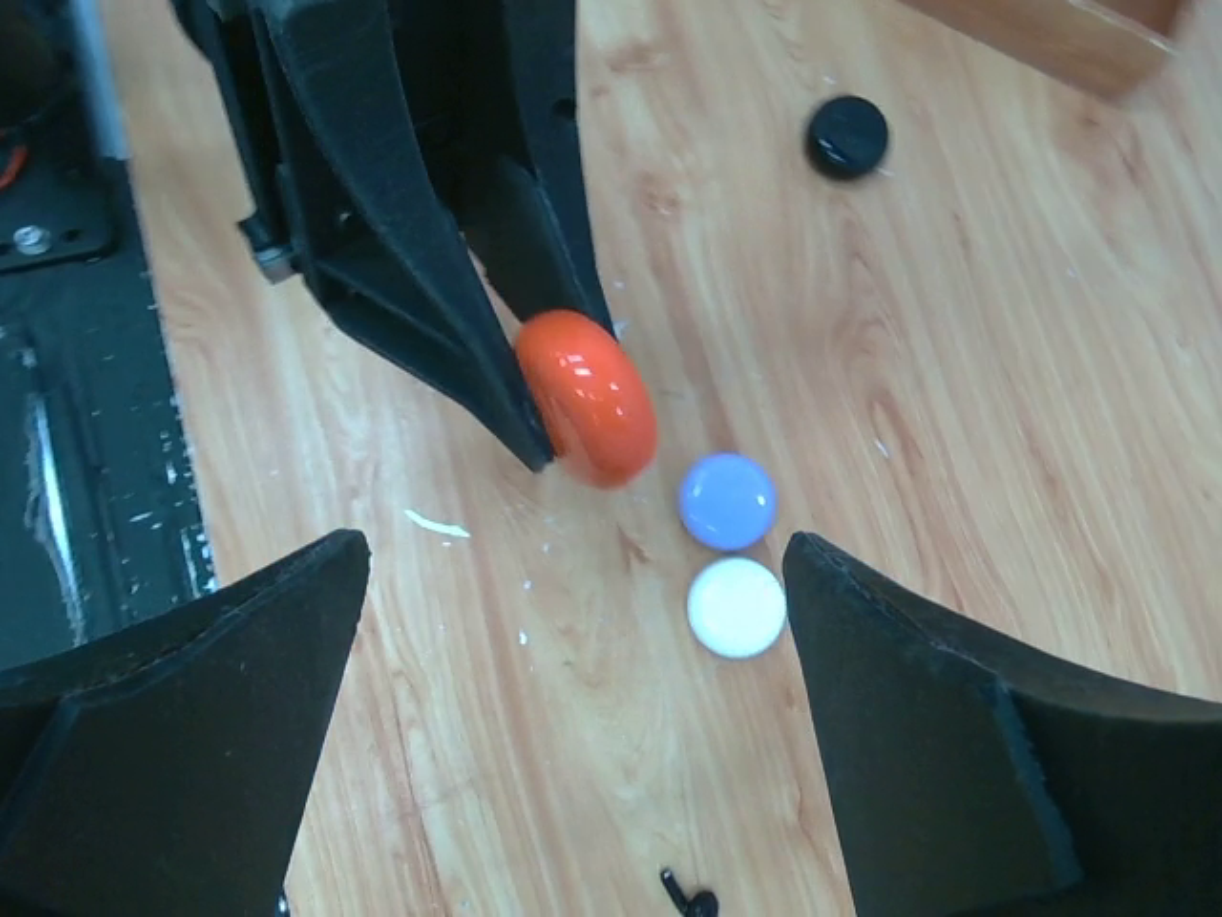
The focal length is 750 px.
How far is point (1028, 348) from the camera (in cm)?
42.6
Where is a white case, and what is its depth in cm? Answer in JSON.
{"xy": [739, 604], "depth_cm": 36.7}
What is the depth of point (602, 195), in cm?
41.5
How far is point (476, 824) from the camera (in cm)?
35.8
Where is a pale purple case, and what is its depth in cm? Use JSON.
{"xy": [726, 501], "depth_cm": 37.3}
